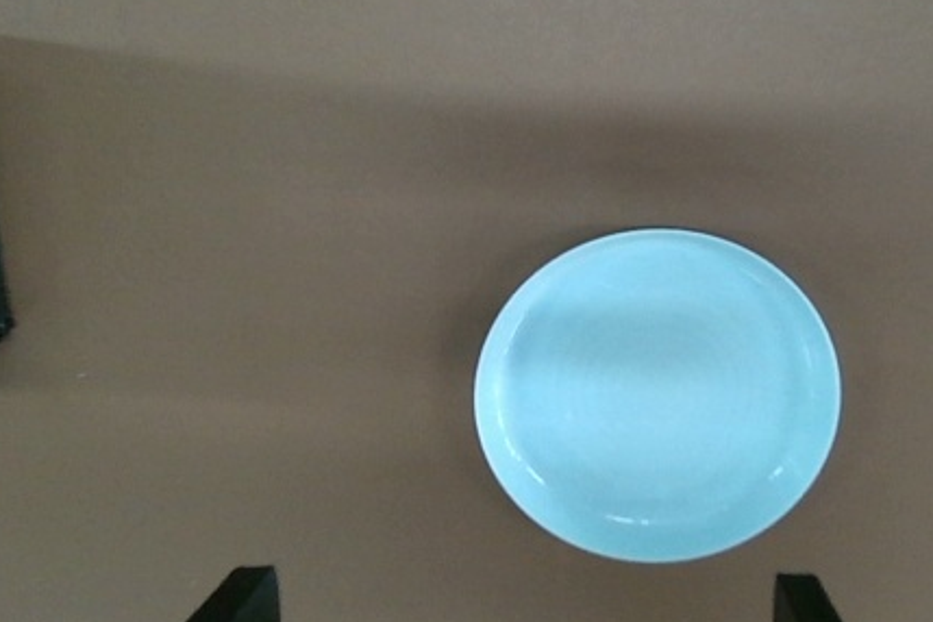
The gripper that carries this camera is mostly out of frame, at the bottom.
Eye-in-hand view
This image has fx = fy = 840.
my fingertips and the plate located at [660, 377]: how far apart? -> 27.8 cm
